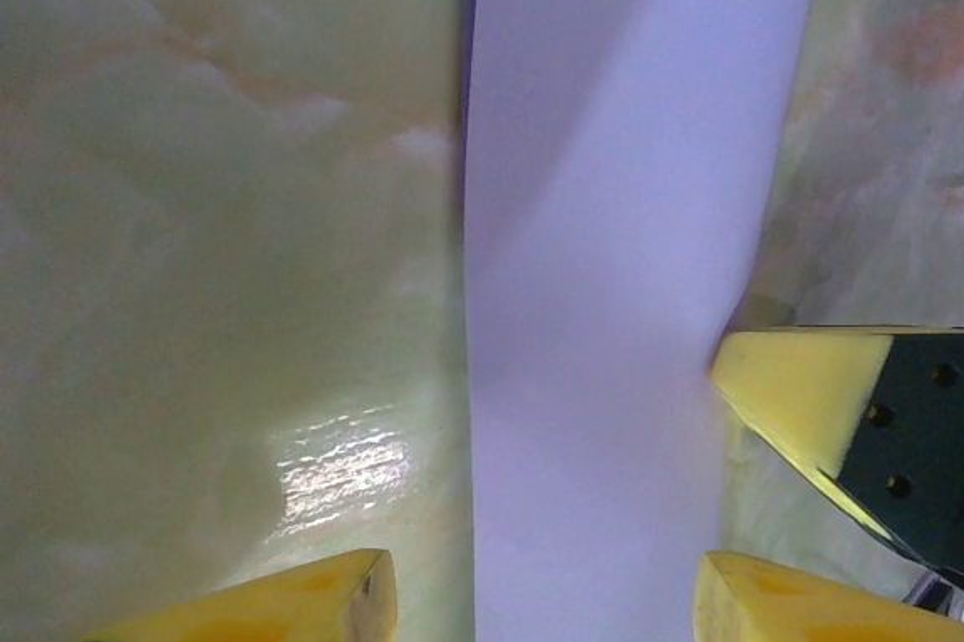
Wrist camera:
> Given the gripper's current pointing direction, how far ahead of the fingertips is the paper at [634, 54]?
7.4 cm.
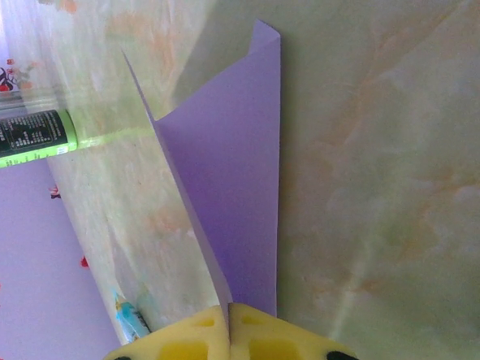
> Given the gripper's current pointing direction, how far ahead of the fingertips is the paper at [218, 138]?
5.5 cm.
